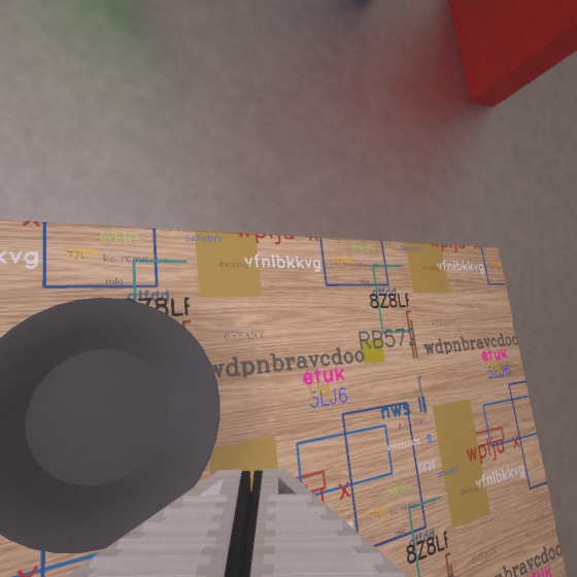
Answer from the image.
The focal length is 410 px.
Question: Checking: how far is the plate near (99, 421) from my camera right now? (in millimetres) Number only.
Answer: 306

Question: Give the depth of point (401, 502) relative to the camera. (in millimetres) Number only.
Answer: 412

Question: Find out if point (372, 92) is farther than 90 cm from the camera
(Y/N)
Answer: Y

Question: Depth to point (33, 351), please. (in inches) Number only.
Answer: 11.4

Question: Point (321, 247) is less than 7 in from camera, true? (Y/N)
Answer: N

